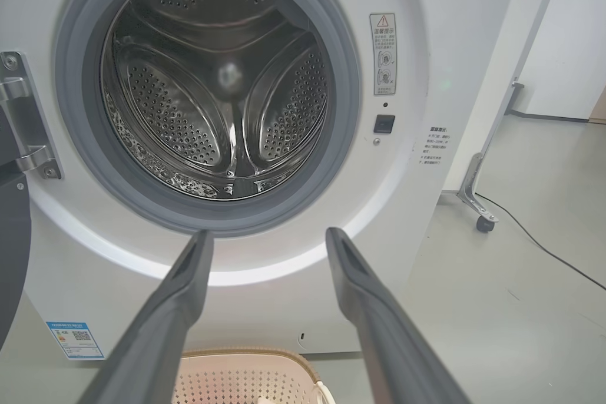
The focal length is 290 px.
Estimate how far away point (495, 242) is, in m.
0.929
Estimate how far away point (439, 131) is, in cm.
30.6
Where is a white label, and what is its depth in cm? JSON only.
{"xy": [380, 20], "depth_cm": 26.0}
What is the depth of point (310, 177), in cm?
34.7
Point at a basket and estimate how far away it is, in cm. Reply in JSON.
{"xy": [229, 375], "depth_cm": 43.2}
